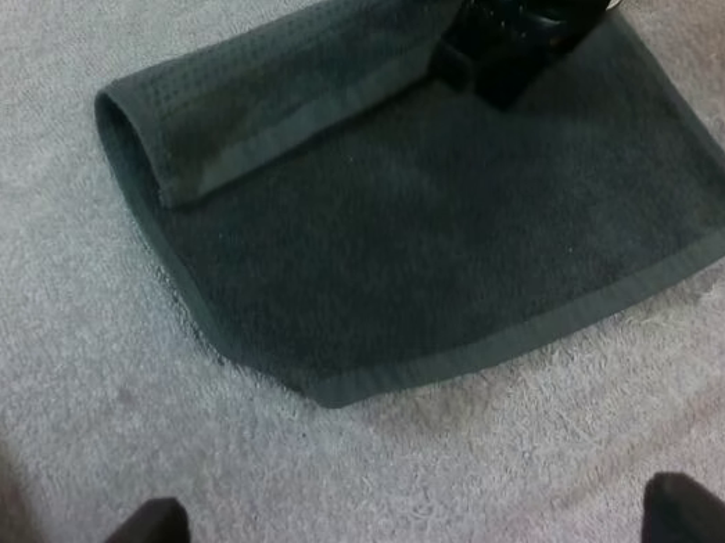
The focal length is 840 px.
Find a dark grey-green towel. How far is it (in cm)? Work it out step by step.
Pixel: (369, 232)
Edges: (172, 275), (667, 79)
Size in the image = sqrt((667 - 172)**2 + (275 - 79)**2) = 532 px
True size ~ 27.8 cm
Depth = focal length * true size / size in the image = 840 * 27.8 / 532 = 43.9 cm
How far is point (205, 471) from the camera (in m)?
0.370
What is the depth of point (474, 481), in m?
0.372
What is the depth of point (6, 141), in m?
0.402
